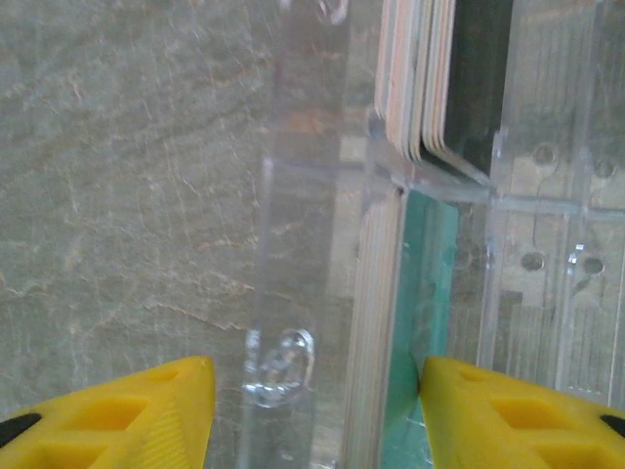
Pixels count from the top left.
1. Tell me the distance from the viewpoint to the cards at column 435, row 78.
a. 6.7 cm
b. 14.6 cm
a
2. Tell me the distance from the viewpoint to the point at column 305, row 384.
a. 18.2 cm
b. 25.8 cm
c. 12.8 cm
a
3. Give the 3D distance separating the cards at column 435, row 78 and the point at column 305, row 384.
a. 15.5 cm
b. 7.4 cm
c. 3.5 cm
a
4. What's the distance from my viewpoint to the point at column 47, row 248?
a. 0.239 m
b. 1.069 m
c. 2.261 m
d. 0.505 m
a
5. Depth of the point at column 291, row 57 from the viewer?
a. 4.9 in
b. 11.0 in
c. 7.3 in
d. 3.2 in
c
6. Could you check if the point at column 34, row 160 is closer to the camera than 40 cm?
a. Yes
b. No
a
